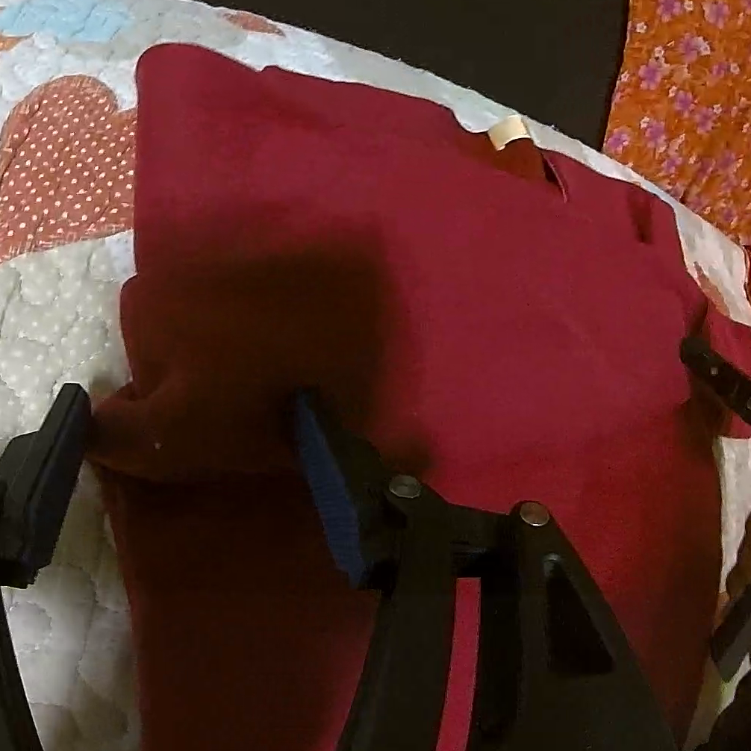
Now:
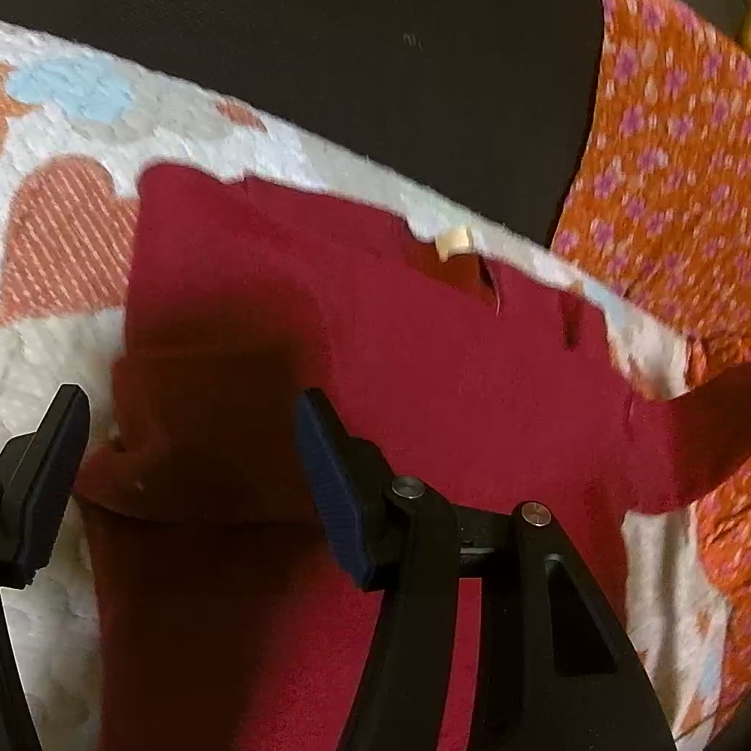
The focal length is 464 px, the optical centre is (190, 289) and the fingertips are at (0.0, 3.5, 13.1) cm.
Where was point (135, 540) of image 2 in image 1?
[160, 511]
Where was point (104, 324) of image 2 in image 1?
[113, 248]
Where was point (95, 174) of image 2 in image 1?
[95, 92]
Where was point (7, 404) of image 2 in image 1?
[6, 355]
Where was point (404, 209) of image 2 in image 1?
[448, 103]
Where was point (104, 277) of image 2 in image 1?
[112, 195]
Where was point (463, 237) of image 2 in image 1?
[518, 126]
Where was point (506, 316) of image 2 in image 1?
[572, 210]
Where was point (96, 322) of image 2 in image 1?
[105, 247]
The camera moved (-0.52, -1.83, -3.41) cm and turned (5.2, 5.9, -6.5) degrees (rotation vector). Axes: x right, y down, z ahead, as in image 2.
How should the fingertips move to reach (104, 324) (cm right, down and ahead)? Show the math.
Same point in image 1: (113, 248)
Lens distortion: small
Corrected for the turn = (113, 248) rotated by (-5.2, -5.9, 6.5) degrees = (66, 278)
Disparity in y = 278 - 324 = -46 px
Pixels from centre = 278 - 289 = -11 px
Depth = (focal length * move down - pixels from centre * move ahead) / disparity = (464 * (-1.83) - (-11) * (-3.41)) / (-46) = (-849.12 - 37.51) / (-46) = -886.63 / (-46) = 19.3 cm
Right of the camera = (x - centre x) * depth / focal length = (104 - 190) * 19.3 / 464 = -3.6 cm
Down from the camera = (y - centre y) * depth / focal length = (324 - 289) * 19.3 / 464 = 1.5 cm
Offset = (right, down, depth) - fingertips = (-3.6, 1.5, 19.3) - (0.0, 3.5, 13.1) = (-3.6, -2.0, 6.2) cm
Between the fingers? no
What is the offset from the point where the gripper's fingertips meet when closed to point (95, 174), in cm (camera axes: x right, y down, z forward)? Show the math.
Same point in image 1: (95, 92)
Lens distortion: too large to triangulate
Depth by eye ≈ 23.3 cm
Right of the camera ≈ -5.0 cm
Down from the camera ≈ -6.0 cm
Offset = (right, down, depth) - fingertips = (-5.0, -6.0, 23.3) - (0.0, 3.5, 13.1) = (-5.0, -9.5, 10.2) cm
Between the fingers? no
